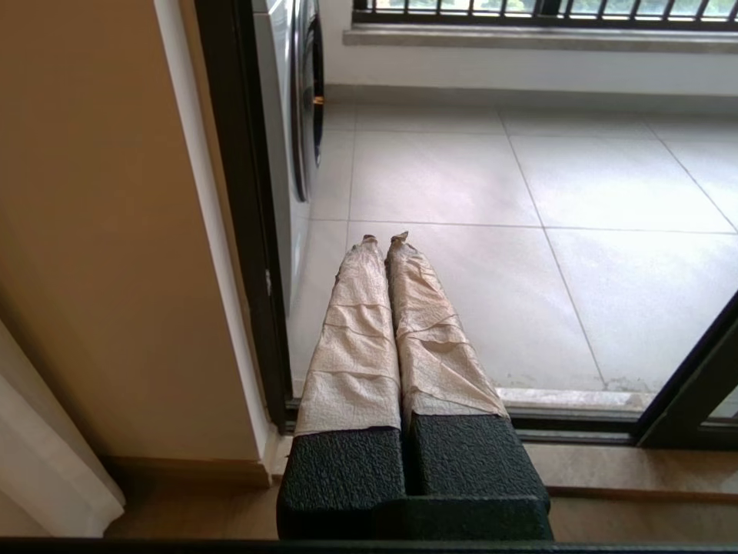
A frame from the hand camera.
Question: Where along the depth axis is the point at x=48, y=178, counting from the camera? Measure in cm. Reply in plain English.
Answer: Seen from the camera, the point at x=48, y=178 lies at a depth of 48 cm.

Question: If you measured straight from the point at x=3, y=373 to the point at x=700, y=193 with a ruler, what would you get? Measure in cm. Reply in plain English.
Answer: The straight-line distance between the point at x=3, y=373 and the point at x=700, y=193 is 193 cm.

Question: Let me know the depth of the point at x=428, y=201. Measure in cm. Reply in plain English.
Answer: From the viewpoint of this photo, the point at x=428, y=201 is 163 cm away.

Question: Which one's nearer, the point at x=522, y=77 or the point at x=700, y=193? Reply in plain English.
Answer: Of the point at x=522, y=77 and the point at x=700, y=193, the shallower in depth is the point at x=700, y=193.

